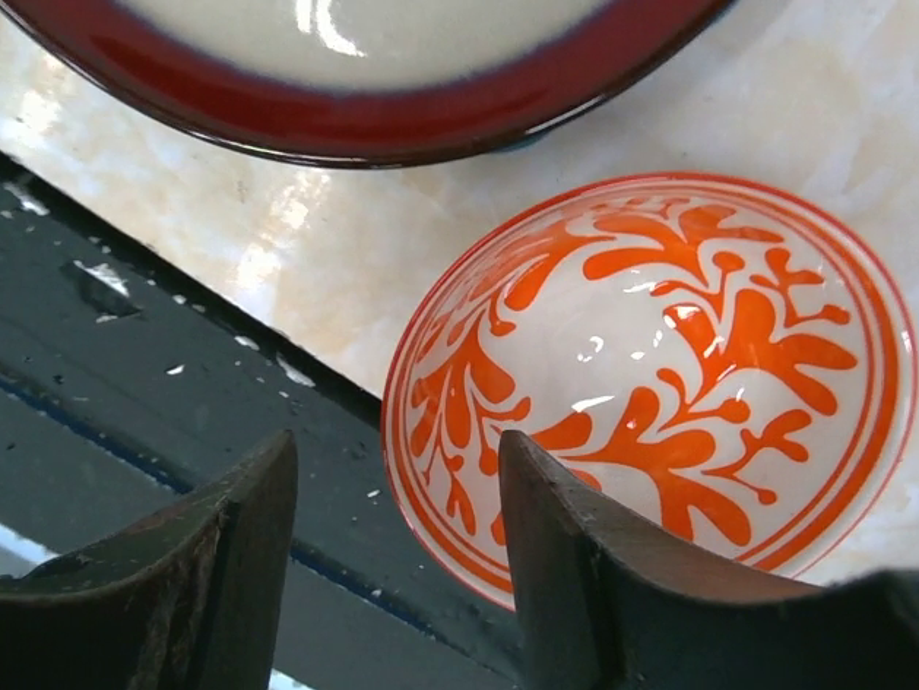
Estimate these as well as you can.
Q: Is there more horizontal room between the black base rail at [16, 293] and the right edge of the photo than between it and the left edge?
(A) no (B) yes
A: (B) yes
Q: Would a leftward sideways sweep of the gripper, in the camera's view, be the direction that could clip the black base rail at [16, 293]?
(A) yes (B) no
A: (A) yes
Q: To drag the orange bowl at [672, 367] toward the centre of the photo, which way should it be pulled, right or left?
(A) right (B) left
A: (B) left
